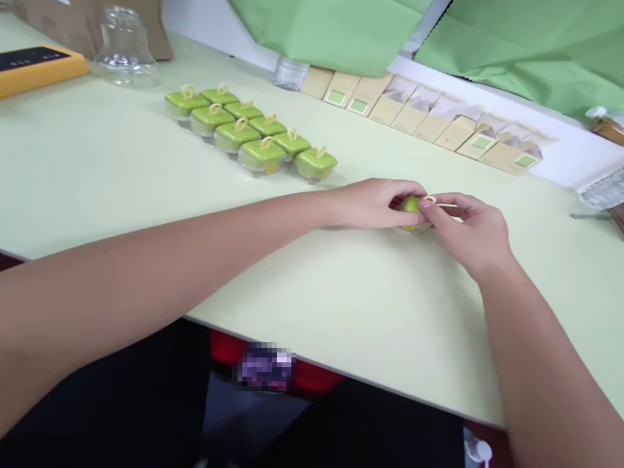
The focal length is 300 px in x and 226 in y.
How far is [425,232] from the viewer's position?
381 mm

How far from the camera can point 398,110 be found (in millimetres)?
541

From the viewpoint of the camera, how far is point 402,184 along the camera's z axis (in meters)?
0.327

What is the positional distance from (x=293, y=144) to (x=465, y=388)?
36.8 cm

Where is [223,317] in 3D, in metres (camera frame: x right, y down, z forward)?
(-0.067, 0.083, 0.265)

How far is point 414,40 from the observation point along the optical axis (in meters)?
0.501

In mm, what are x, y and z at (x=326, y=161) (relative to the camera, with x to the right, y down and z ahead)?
(18, -121, 364)

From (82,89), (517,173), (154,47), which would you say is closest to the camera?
(82,89)

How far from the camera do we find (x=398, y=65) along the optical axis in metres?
0.492

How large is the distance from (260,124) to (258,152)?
3.13 inches

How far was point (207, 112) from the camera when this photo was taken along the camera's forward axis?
1.194ft

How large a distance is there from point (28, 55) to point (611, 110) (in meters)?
1.006

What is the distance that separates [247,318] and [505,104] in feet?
2.175

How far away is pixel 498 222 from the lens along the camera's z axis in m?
0.294

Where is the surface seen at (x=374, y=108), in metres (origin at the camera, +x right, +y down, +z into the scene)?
(0.125, -0.335, 0.554)

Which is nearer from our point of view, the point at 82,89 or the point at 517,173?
the point at 82,89

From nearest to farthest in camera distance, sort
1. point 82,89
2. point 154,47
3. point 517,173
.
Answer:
point 82,89 < point 154,47 < point 517,173

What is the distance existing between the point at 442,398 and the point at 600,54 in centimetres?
78.9

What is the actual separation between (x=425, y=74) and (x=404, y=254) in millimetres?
467

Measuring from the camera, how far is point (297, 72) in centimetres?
51.9

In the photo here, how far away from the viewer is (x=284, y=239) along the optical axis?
0.262 meters

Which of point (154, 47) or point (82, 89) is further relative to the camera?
point (154, 47)
